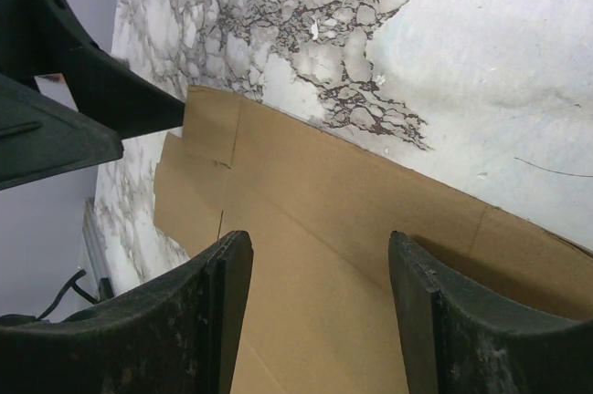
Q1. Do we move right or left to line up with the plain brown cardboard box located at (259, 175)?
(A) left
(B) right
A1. A

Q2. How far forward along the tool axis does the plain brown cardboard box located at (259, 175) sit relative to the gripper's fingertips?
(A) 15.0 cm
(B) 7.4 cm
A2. B

